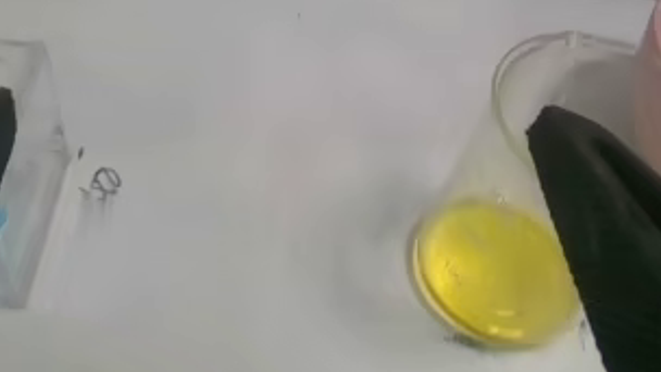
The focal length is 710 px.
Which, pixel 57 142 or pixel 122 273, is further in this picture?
pixel 57 142

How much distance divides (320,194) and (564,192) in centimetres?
22.5

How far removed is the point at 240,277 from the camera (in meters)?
0.304

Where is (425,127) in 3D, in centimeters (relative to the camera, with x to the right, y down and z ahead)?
(4.7, -3.0, 37.5)

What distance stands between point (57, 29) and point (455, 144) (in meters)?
0.222

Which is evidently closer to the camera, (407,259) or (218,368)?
(218,368)

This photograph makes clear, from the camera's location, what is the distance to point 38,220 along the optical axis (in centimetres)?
29.5

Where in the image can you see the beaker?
(512, 242)

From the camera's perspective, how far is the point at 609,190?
0.104m

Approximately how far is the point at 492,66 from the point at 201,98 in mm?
165

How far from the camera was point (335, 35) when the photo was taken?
1.325 ft

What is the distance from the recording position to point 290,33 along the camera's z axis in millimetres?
399

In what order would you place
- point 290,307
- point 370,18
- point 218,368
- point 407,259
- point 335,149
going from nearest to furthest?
point 218,368, point 290,307, point 407,259, point 335,149, point 370,18

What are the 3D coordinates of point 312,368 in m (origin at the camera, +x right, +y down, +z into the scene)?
(-0.008, 0.072, 0.287)

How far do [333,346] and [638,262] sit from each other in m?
0.208

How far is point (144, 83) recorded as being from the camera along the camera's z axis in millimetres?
357

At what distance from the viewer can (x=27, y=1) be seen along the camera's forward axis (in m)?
0.378

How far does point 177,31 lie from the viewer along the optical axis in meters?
0.384
